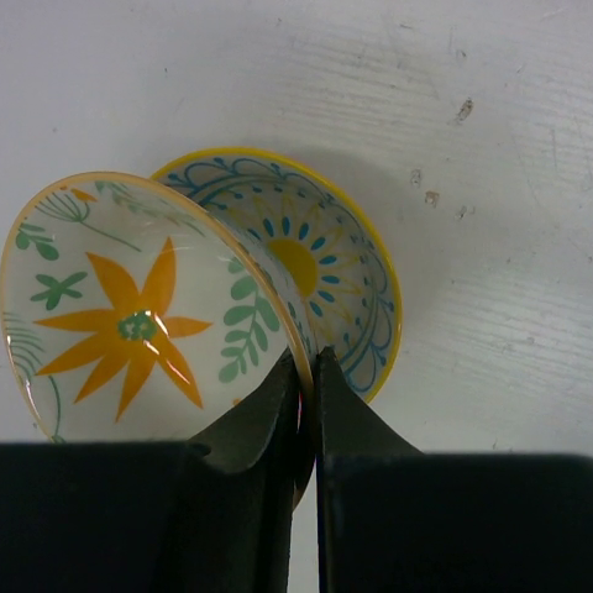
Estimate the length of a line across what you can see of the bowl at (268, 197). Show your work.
Actual span ≈ 9.6 cm
Edges: (215, 150), (398, 342)
Span in the image = sqrt((398 - 215)^2 + (342 - 150)^2) = 265 px
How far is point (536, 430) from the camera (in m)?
0.226
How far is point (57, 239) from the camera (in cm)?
16.1
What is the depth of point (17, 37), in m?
0.243
